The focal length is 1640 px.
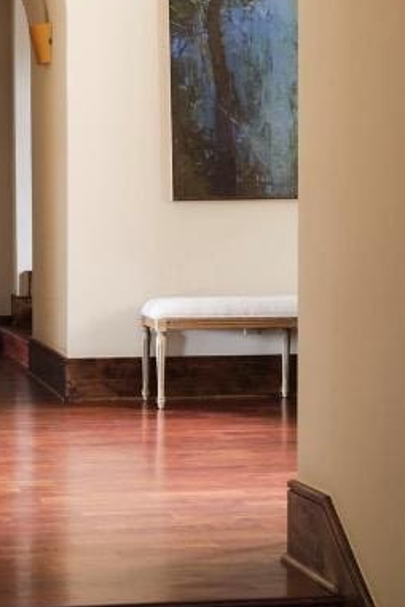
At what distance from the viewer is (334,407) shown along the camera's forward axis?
527 cm

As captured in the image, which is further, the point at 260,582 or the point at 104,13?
the point at 104,13

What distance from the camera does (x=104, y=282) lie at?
1043cm

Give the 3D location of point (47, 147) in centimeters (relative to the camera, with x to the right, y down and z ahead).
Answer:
(-107, -108, 1133)

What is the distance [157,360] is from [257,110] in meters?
1.71

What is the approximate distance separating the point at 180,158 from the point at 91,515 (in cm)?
419

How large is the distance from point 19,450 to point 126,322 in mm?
2178

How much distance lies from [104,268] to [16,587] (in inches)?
209

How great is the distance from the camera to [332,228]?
525 cm

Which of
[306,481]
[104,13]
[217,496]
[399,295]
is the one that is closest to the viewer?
[399,295]

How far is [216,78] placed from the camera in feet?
33.9

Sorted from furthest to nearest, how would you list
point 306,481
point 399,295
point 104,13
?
point 104,13 > point 306,481 > point 399,295

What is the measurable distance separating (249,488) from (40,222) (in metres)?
5.05

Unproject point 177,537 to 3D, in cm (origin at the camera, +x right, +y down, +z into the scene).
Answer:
(-9, 85, 607)

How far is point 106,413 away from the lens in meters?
9.82

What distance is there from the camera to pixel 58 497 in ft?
22.9

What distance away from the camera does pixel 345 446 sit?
203 inches

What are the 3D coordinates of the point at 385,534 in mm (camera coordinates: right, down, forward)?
(527, 666, 4785)

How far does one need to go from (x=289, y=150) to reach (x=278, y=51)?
0.63 metres

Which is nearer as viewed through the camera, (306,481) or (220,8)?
(306,481)

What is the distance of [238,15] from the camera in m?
10.3

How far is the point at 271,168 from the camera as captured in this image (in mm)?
10425
